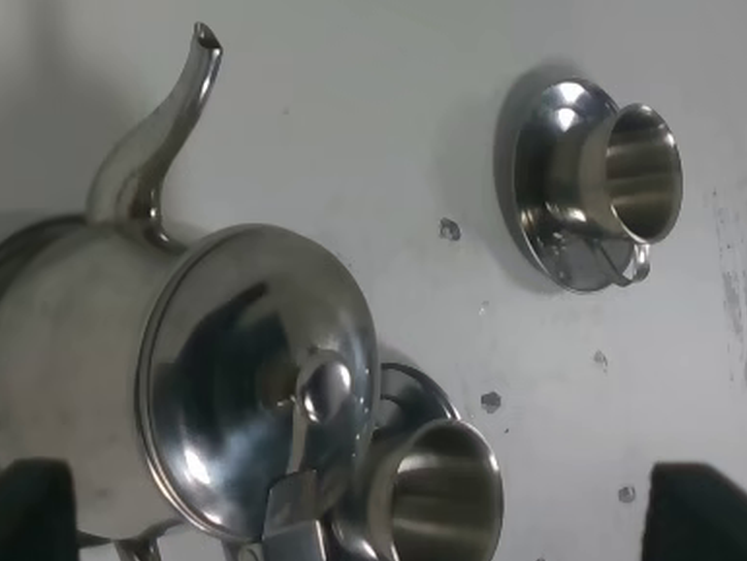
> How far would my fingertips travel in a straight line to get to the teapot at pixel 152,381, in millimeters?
I estimate 141mm.
